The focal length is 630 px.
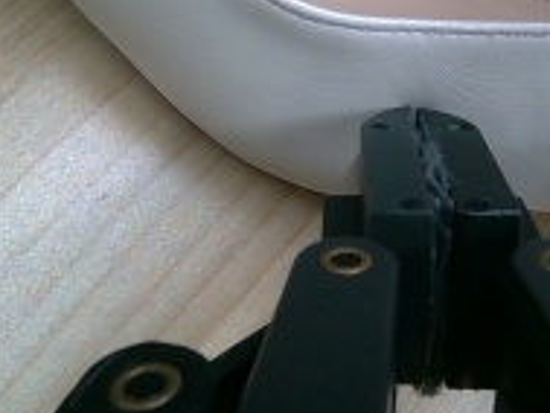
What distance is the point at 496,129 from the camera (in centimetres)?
8.9

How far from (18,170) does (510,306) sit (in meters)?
0.084

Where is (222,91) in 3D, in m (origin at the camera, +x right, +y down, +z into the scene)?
(-0.008, -0.017, 0.095)

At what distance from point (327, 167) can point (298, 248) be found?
0.026 meters

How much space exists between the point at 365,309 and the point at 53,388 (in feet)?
0.210

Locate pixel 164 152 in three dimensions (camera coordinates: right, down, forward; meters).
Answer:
(-0.020, -0.010, 0.121)

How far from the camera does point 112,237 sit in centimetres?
11.4

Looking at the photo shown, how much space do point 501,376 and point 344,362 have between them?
0.029 meters

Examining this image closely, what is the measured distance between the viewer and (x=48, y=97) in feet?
0.387

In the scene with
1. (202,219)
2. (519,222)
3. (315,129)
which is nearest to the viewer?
(519,222)

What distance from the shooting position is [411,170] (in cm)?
7.7

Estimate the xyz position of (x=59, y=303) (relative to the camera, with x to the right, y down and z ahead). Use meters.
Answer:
(-0.035, 0.016, 0.109)

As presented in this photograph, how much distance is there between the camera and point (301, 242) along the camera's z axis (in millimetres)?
122

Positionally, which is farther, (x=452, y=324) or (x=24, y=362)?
(x=24, y=362)

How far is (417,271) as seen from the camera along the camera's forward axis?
2.85 inches

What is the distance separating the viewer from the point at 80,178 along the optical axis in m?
0.115

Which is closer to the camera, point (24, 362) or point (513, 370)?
point (513, 370)

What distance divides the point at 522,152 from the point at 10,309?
84mm

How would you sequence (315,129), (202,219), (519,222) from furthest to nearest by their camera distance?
(202,219) → (315,129) → (519,222)

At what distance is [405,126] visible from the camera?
0.282 feet

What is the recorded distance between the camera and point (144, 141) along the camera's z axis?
120 millimetres

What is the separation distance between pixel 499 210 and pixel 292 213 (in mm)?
59

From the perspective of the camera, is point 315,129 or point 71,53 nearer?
point 315,129
